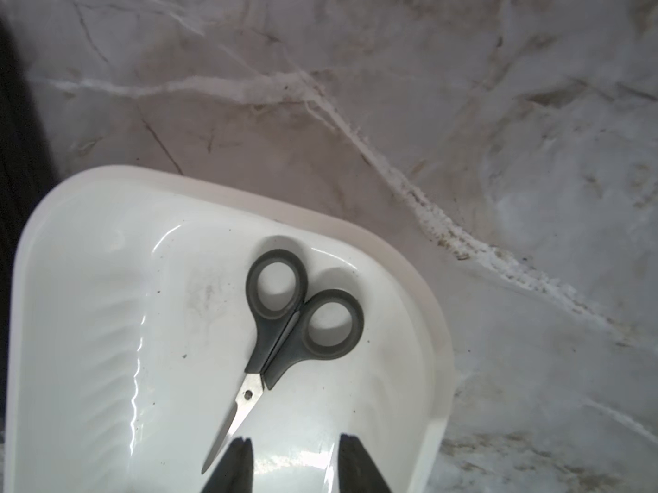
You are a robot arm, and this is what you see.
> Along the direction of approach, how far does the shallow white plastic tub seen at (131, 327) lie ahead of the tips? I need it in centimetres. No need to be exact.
9
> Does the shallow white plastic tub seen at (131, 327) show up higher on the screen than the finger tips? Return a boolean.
true
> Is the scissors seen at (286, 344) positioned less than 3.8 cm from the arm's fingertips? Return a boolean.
false
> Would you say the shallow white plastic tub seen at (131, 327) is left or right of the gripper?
left
